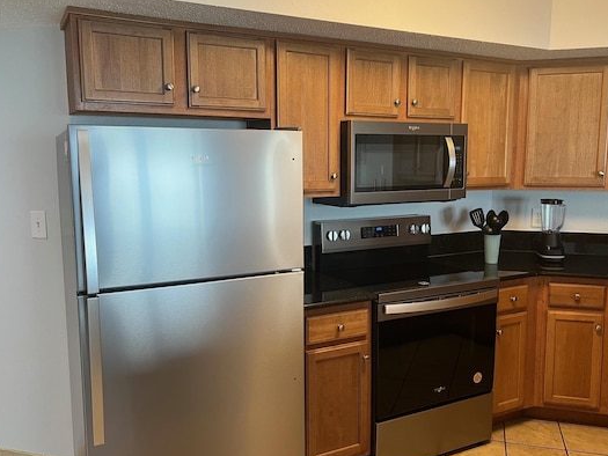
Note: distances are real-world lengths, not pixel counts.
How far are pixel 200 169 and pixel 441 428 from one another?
5.77 ft

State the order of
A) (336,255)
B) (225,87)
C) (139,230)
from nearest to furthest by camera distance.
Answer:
(139,230)
(225,87)
(336,255)

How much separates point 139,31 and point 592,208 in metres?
2.76

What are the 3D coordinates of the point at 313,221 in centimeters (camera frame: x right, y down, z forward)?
(5, -3, 288)

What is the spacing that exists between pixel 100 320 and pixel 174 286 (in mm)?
261

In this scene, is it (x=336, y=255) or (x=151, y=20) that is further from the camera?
(x=336, y=255)

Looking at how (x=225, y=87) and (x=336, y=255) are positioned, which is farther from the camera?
(x=336, y=255)

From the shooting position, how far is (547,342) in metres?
2.96

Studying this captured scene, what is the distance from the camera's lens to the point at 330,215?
296 cm

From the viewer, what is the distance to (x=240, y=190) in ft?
6.64

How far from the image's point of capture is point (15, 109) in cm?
248

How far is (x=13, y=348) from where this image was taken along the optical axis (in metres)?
2.63

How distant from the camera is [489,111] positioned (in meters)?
2.98

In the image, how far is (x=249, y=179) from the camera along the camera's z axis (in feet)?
6.68

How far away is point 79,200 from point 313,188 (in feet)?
3.58

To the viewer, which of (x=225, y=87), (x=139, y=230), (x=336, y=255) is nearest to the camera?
(x=139, y=230)

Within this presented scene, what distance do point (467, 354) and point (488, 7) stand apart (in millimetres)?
1689

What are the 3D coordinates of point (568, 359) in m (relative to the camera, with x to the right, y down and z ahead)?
(1.43, 0.71, 2.94)

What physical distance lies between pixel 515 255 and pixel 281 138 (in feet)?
6.44

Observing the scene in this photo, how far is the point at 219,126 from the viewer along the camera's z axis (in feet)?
8.64

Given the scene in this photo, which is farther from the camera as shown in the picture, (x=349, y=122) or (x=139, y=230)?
(x=349, y=122)

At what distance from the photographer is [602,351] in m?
2.88

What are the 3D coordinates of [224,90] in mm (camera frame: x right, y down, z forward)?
(-334, -574, 2314)
